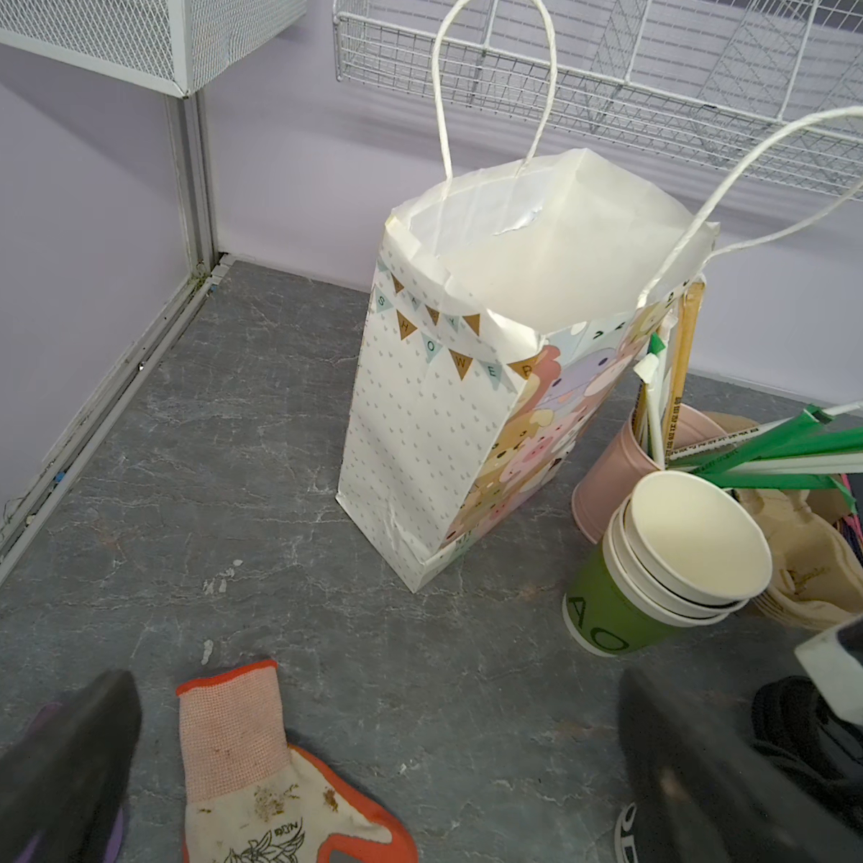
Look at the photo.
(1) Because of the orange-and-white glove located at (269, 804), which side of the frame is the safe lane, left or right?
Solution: right
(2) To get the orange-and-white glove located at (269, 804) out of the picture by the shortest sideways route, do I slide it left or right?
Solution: left
